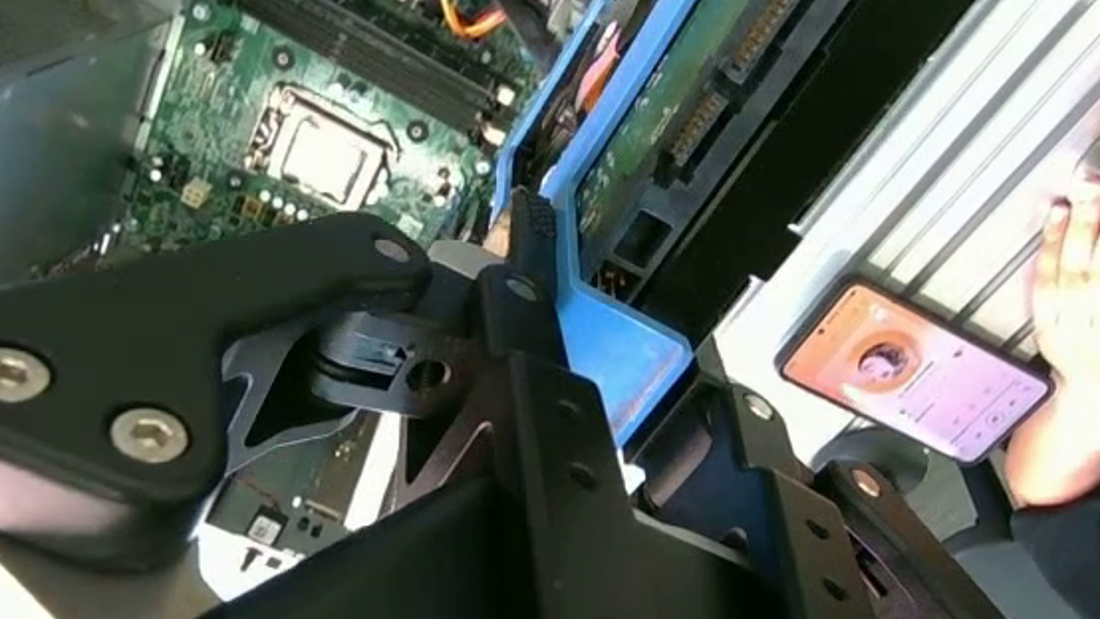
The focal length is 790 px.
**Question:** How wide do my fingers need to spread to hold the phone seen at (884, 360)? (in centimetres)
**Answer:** It's about 7.4 centimetres across.

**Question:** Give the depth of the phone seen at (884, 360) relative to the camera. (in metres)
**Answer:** Around 0.473 metres.

